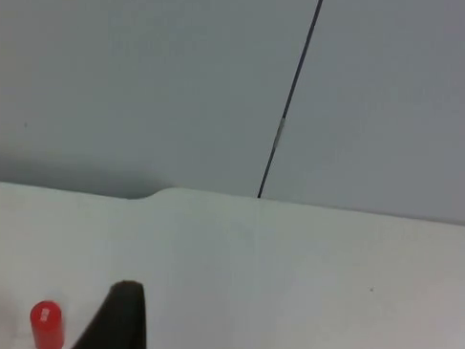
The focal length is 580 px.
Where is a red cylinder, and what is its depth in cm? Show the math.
Pixel: (47, 327)
Edges: (32, 330), (63, 325)
Apparent size = √((63 - 32)² + (330 - 325)²) = 31 px
Real size ≈ 2.9 cm
Distance from the camera = focal length · real size / apparent size = 580 · 2.9 / 31 = 54.3 cm
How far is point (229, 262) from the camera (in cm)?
67.9
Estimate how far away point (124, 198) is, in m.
0.731
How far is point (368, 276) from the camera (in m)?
0.680
